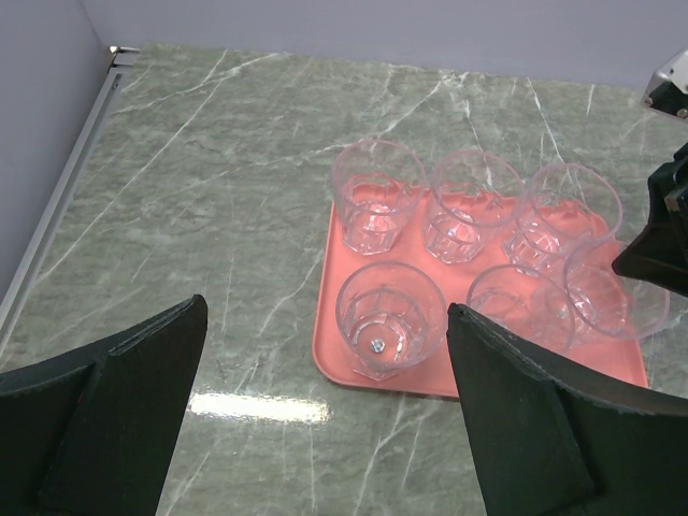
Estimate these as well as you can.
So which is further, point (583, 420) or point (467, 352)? point (467, 352)
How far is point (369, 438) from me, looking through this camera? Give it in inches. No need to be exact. 14 inches
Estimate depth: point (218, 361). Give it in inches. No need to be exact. 15 inches
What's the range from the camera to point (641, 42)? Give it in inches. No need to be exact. 21 inches
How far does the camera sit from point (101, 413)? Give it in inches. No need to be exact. 3 inches
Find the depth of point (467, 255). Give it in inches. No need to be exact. 17 inches
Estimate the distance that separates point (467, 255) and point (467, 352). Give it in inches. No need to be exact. 13 inches
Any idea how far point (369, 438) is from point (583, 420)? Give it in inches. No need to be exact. 13 inches
